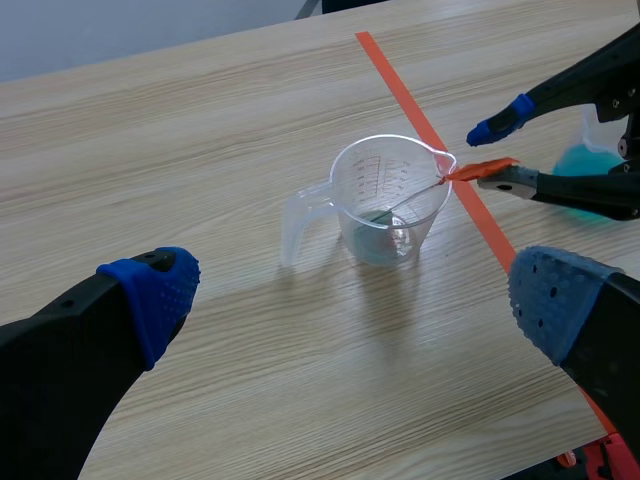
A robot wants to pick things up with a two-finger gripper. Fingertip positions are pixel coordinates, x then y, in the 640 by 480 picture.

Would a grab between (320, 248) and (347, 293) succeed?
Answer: No

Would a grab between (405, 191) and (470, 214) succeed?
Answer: Yes

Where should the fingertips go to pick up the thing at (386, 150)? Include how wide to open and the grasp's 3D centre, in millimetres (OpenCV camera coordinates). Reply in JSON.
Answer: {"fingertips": [[394, 221], [421, 263]], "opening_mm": 43, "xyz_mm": [67, -4, 314]}

